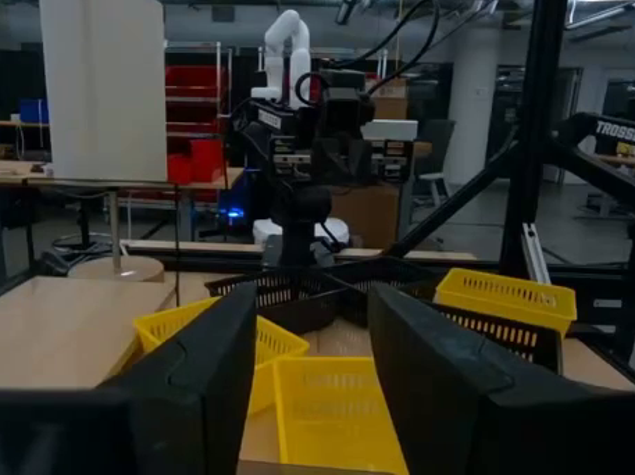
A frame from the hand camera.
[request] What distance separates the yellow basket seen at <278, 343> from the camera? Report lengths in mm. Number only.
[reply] 437
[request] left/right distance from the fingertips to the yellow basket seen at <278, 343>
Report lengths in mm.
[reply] left 13
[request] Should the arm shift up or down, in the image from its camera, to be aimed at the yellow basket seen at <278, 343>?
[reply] down
